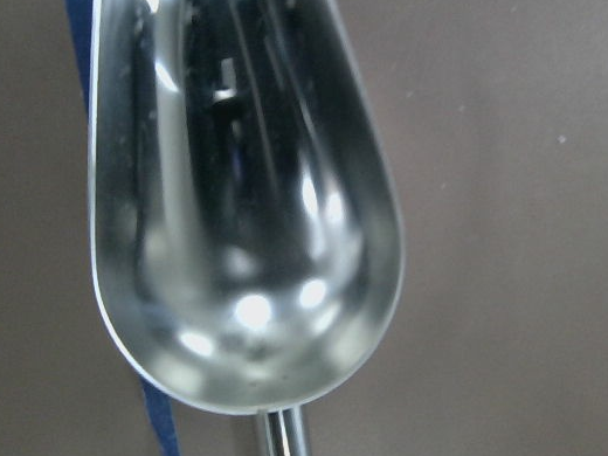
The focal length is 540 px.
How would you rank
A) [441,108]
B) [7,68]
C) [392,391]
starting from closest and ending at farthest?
1. [7,68]
2. [441,108]
3. [392,391]

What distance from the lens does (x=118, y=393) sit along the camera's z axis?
0.219m

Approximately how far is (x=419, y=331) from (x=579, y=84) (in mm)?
121

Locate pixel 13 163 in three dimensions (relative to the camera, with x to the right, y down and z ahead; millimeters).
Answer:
(-105, -23, 196)

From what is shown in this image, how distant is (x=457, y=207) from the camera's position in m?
0.223

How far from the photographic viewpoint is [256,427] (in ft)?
0.750

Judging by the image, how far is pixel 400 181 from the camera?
0.217 metres

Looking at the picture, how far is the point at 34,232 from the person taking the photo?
202 millimetres

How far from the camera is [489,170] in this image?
0.727 ft

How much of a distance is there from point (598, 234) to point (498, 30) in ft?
0.321

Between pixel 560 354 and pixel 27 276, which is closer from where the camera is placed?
pixel 27 276

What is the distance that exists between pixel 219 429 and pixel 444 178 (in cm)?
14.1

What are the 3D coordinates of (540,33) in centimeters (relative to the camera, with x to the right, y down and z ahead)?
(9.3, -7.7, 21.3)

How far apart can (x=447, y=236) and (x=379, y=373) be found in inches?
2.58

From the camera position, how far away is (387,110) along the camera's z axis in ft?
0.691

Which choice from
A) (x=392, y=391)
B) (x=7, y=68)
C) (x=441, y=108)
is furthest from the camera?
(x=392, y=391)

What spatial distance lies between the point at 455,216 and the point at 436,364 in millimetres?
65

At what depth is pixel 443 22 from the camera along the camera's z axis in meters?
0.207

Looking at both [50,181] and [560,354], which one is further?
[560,354]

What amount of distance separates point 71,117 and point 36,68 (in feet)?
0.065

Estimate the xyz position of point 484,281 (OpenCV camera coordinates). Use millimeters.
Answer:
(77, 23, 231)

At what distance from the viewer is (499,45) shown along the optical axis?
0.696 feet

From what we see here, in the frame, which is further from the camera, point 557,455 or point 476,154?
point 557,455
